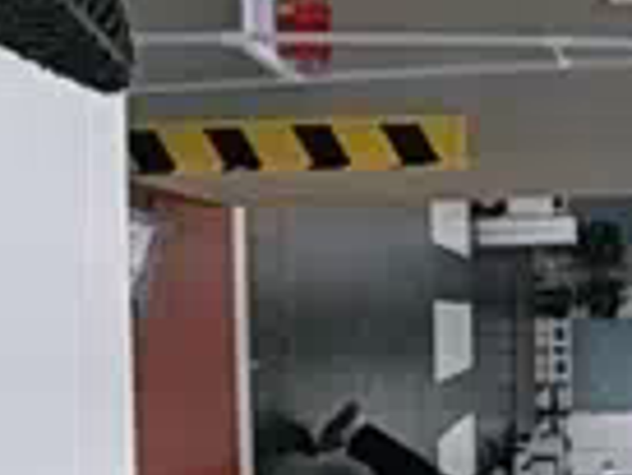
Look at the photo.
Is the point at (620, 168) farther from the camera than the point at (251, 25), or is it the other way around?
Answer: The point at (620, 168)
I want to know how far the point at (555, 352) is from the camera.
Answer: 8.28 meters
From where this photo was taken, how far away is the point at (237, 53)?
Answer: 2.15 meters
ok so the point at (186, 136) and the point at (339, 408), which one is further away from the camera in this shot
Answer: The point at (339, 408)
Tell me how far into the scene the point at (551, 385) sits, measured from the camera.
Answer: 8.28 meters
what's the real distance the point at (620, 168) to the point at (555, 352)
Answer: 6.26 meters
